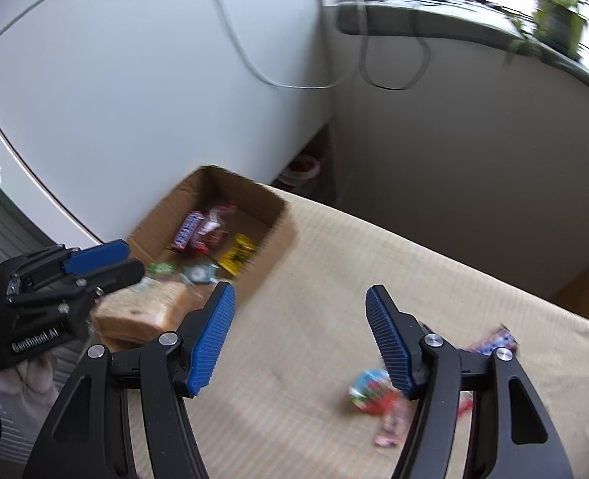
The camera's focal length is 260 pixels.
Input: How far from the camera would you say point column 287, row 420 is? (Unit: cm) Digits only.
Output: 20.5
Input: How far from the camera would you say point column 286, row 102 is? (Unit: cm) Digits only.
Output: 47.8
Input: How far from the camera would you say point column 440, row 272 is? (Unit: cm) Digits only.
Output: 25.1
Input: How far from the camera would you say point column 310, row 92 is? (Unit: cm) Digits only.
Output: 52.5
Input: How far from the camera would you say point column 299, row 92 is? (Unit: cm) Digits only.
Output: 49.6
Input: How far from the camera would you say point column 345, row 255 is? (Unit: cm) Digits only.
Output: 28.7
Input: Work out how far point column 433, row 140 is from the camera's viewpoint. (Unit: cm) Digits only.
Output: 51.2
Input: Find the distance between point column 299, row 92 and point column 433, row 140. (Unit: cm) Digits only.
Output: 32.8
